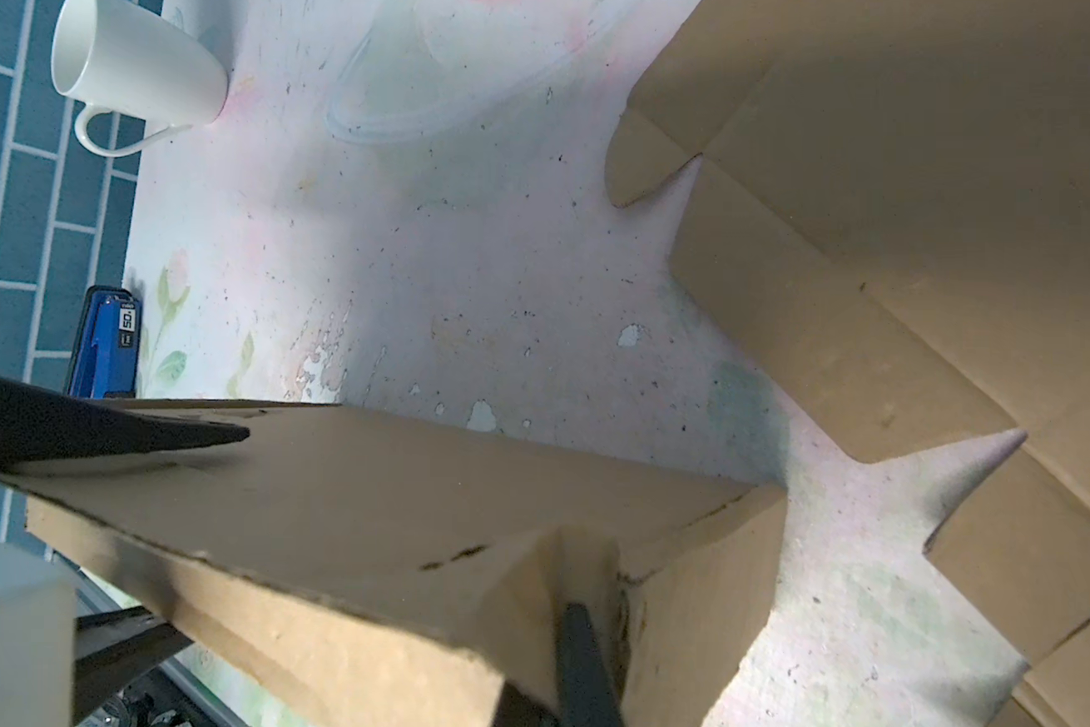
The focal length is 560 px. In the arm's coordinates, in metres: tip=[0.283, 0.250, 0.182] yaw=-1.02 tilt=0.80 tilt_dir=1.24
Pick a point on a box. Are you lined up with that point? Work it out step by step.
Box: pixel (994, 78)
Where the gripper would land if lowered vertically: (544, 635)
Gap right in the picture ≈ 0.088 m
Gap up in the picture ≈ 0.145 m
Picture right, in the arm's axes = (cos(yaw), sin(yaw)) = (cos(-1.02), sin(-1.02)) = (0.523, -0.852)
Picture up, in the arm's axes = (-sin(yaw), cos(yaw)) = (0.852, 0.523)
Move = gap right * picture right + gap up * picture up = 0.088 * (0.523, -0.852) + 0.145 * (0.852, 0.523) = (0.170, 0.001) m
Goal = tip + move = (0.283, 0.250) + (0.170, 0.001) = (0.453, 0.251) m
Distance to move = sqrt(0.170^2 + 0.001^2) = 0.170 m
Lined up (within 0.02 m)? 0.170 >= 0.02, so no
